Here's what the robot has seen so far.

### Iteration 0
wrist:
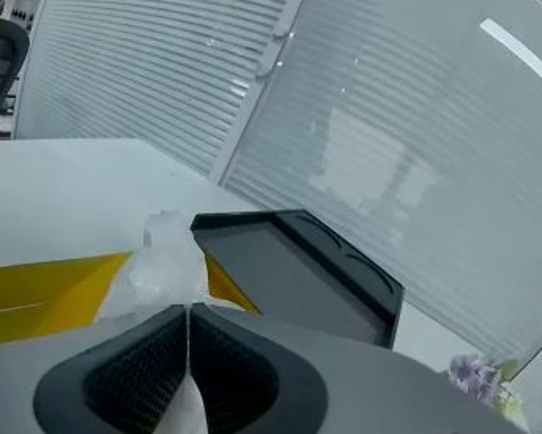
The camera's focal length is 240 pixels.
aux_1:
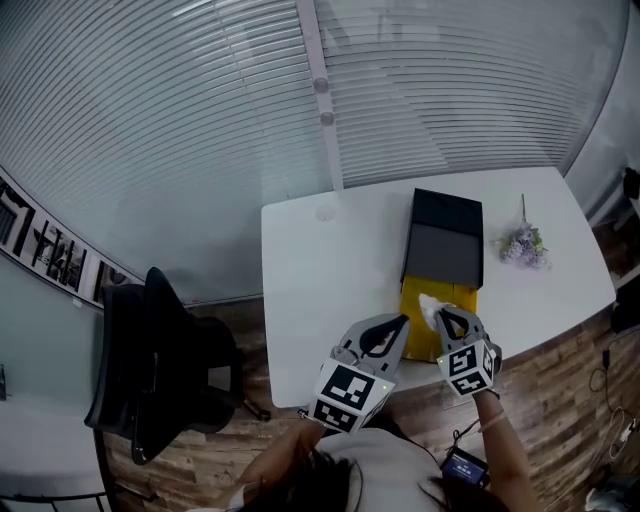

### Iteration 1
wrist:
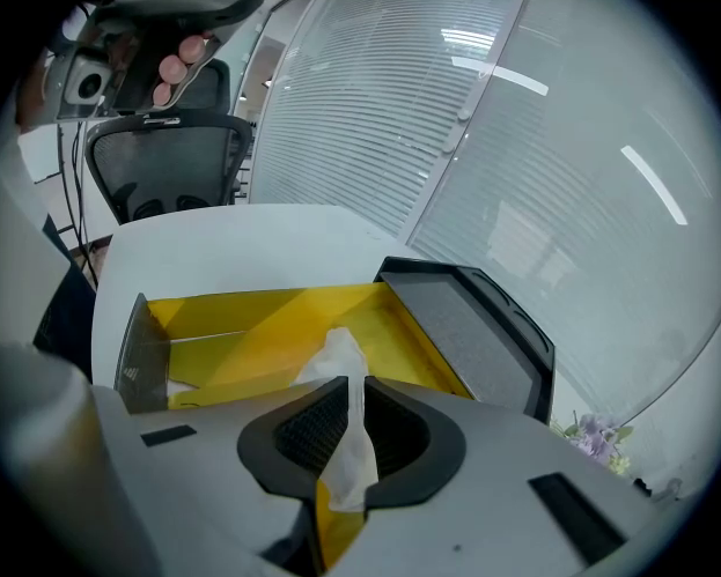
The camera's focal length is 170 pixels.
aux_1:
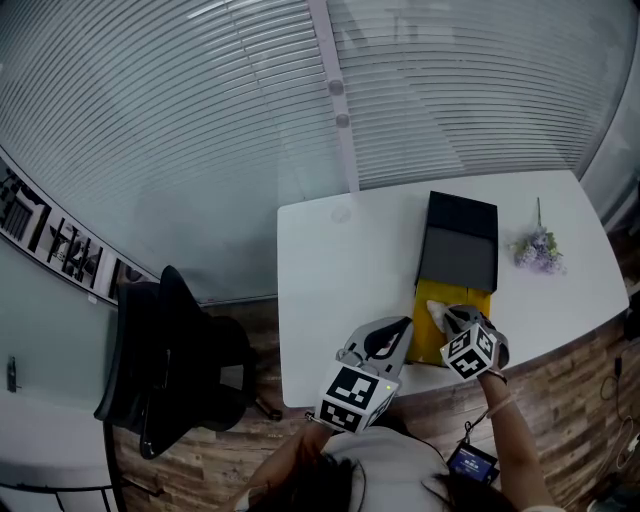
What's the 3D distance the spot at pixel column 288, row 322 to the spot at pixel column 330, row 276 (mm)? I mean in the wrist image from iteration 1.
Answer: 109 millimetres
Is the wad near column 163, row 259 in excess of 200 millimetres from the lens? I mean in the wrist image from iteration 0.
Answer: No
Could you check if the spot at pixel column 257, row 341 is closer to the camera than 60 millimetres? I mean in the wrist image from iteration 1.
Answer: No
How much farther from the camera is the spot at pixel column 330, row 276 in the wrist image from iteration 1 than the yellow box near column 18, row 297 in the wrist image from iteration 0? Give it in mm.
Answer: 149 millimetres
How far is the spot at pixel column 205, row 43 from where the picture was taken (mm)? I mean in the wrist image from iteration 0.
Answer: 464 millimetres
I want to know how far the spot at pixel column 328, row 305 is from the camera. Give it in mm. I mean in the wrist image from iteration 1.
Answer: 165 millimetres
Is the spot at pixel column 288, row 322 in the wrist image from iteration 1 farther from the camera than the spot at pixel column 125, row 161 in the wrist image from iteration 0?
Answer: No
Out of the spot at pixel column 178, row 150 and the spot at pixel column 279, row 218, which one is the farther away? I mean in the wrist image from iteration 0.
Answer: The spot at pixel column 178, row 150
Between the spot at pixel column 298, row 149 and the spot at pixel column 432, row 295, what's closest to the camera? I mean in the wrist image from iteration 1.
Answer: The spot at pixel column 432, row 295
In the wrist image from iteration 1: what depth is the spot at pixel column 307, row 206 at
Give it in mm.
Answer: 443 millimetres
